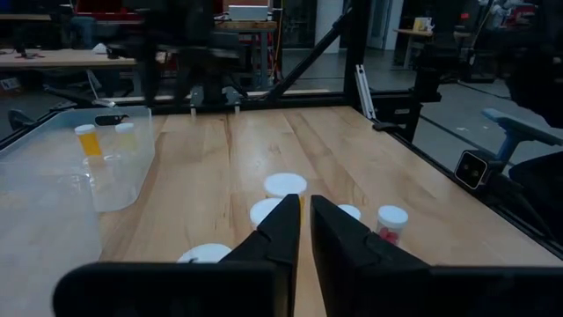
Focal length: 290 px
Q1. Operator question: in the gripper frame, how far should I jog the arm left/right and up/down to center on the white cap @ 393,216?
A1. 0.092 meters to the right, 0.083 meters down

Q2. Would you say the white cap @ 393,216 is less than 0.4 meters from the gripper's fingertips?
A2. yes

